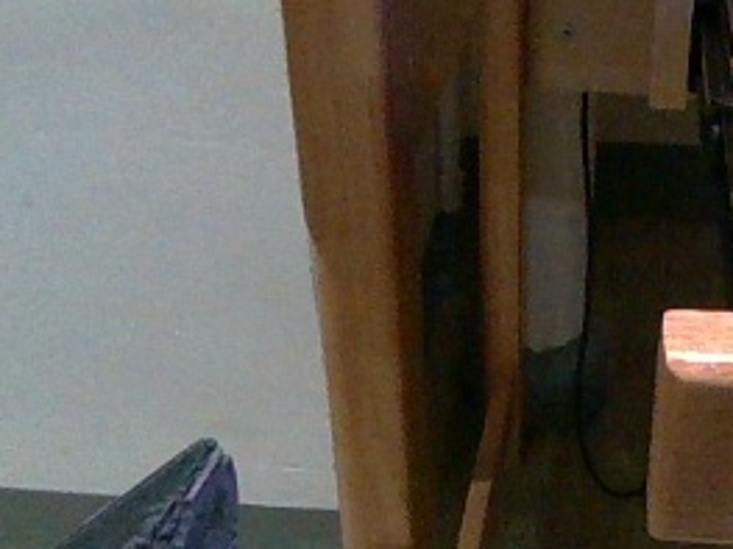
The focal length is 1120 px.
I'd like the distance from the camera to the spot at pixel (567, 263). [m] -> 1.018 m
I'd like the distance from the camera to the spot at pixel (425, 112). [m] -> 0.487 m
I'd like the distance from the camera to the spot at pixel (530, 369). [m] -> 1.082 m
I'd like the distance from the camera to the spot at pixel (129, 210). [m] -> 0.840 m
